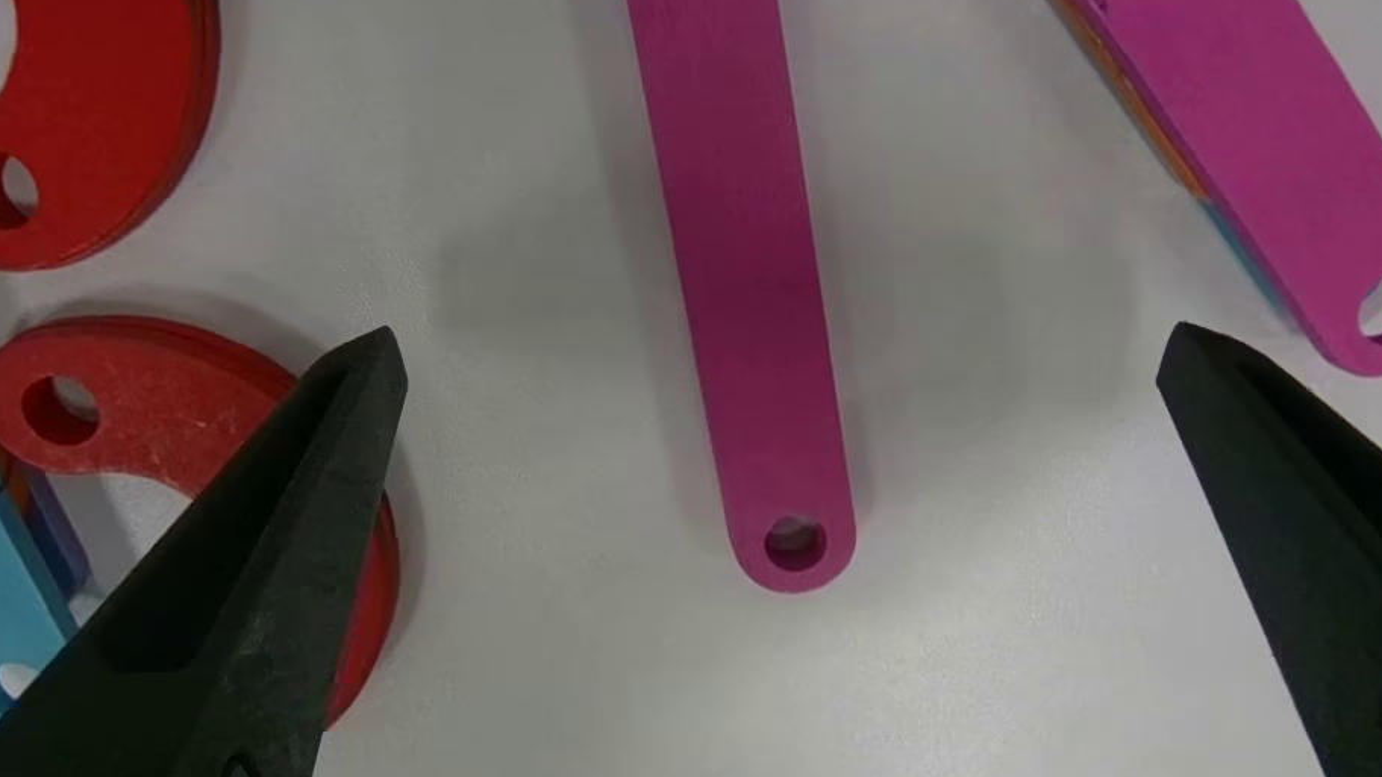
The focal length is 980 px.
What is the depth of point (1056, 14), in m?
0.126
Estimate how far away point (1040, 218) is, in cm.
13.4
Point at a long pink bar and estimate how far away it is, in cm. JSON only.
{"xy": [734, 300], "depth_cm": 13.1}
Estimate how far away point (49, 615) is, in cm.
13.6
